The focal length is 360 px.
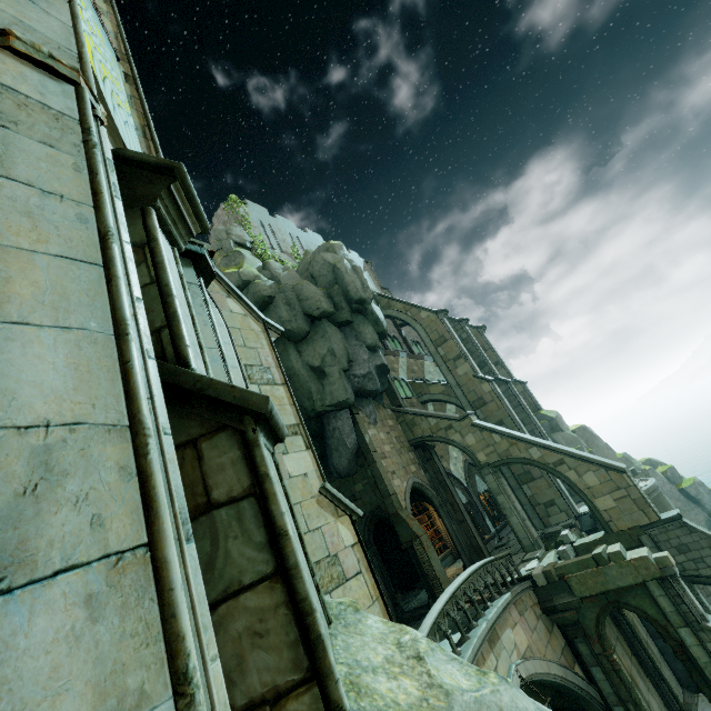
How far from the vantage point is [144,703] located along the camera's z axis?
43.5 inches

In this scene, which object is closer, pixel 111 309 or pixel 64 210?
pixel 111 309

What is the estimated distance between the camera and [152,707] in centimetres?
111

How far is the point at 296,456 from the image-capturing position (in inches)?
370

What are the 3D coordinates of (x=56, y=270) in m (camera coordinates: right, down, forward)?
(-1.47, -0.42, 1.74)

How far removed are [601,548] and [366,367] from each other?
13.7m

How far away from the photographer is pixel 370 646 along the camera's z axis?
2172 millimetres

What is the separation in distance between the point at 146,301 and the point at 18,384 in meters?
1.52

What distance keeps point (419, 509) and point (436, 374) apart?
12.4 meters

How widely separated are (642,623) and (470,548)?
8.80 m

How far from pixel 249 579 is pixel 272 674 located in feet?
1.44

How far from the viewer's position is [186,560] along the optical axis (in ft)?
5.01

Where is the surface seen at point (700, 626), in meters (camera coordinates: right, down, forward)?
(11.12, 8.72, 11.46)

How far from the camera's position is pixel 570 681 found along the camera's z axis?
41.4 ft

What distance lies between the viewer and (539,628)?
1335 cm

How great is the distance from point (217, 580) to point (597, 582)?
53.9 feet

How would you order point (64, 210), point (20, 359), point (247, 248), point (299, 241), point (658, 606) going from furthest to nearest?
point (299, 241), point (247, 248), point (658, 606), point (64, 210), point (20, 359)

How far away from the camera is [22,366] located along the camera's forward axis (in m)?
1.41

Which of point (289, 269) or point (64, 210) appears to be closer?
point (64, 210)

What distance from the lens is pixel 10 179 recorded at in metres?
1.87

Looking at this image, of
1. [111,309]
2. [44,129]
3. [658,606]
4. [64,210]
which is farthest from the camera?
[658,606]

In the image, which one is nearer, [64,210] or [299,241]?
[64,210]

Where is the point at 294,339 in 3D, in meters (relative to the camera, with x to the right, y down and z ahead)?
(-3.65, -0.97, 21.42)
